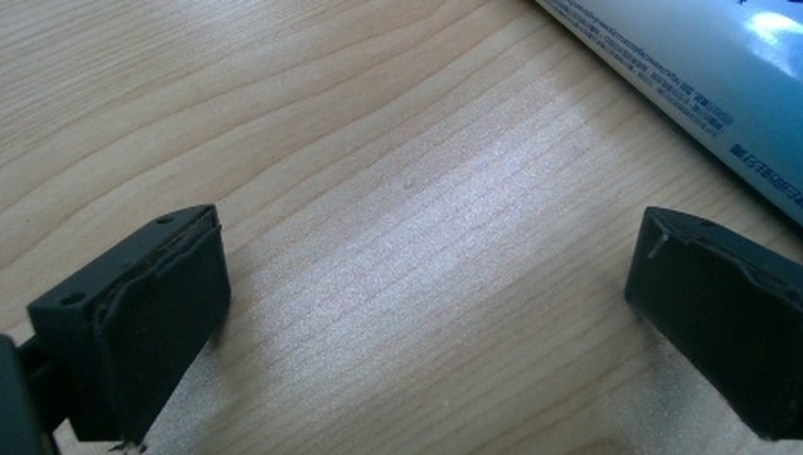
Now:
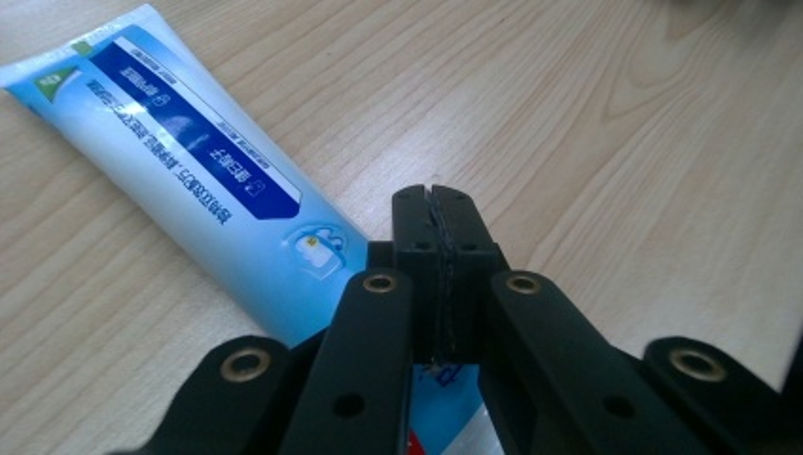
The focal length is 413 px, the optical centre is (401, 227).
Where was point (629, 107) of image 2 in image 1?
out of view
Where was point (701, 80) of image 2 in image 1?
out of view
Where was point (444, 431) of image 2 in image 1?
out of view
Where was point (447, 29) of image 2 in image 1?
out of view
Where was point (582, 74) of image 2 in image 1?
out of view
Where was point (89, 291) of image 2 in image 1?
[499, 92]
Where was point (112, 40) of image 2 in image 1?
out of view
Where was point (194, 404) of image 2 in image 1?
on the gripper
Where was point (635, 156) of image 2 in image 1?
out of view
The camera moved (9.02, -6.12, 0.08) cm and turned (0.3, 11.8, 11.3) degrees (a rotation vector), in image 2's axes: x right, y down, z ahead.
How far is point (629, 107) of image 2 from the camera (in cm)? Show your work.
Same point in image 1: out of view, so can't triangulate
Depth by eye ≈ 18.3 cm
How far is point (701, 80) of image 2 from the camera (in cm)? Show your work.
Same point in image 1: out of view, so can't triangulate
Depth by eye ≈ 19.7 cm
